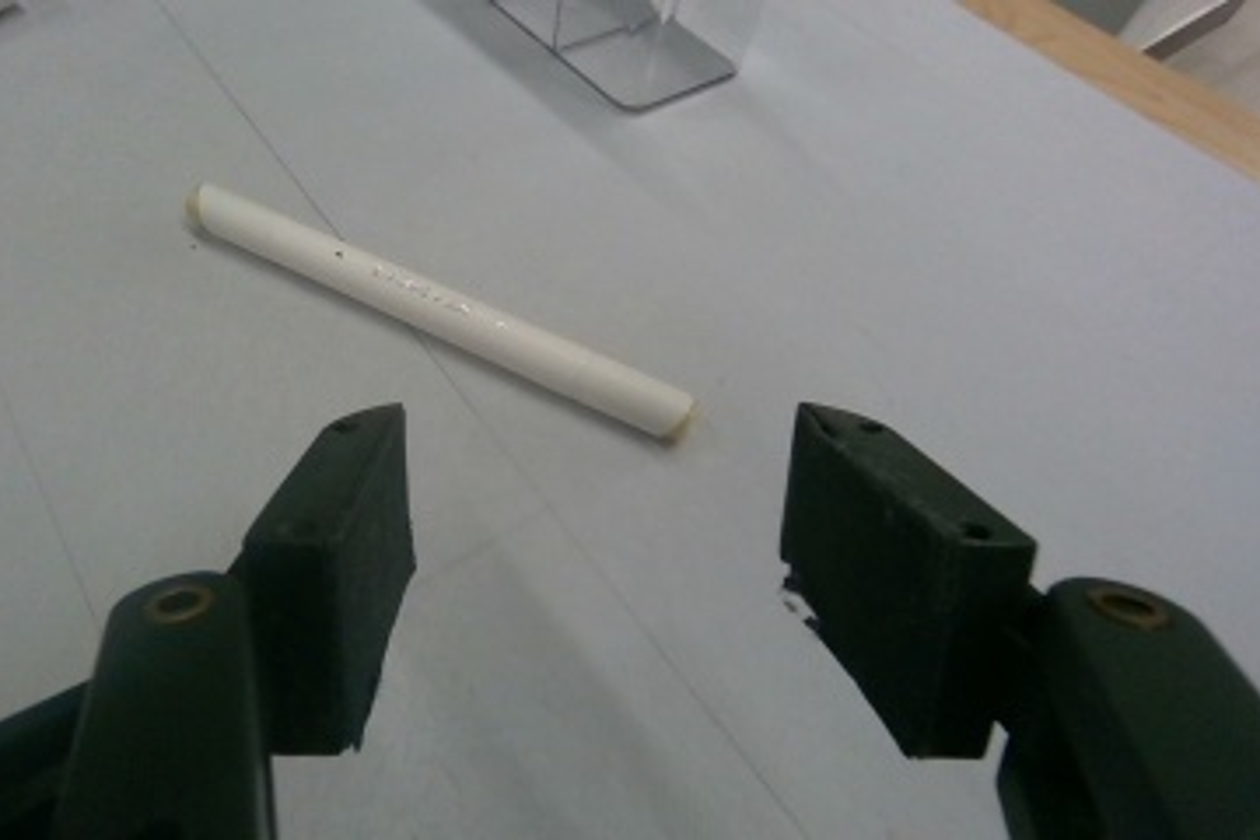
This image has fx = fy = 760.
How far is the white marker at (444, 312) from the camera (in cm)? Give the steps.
Real size: about 14.4 cm
Edges: (189, 196), (686, 422)
Size in pixels = sqrt((686 - 189)^2 + (422 - 196)^2) = 546 px
Depth = focal length * real size / size in pixels = 760 * 14.4 / 546 = 20.0 cm
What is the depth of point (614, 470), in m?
0.182
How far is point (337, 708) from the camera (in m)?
0.074
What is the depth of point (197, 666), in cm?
5.9
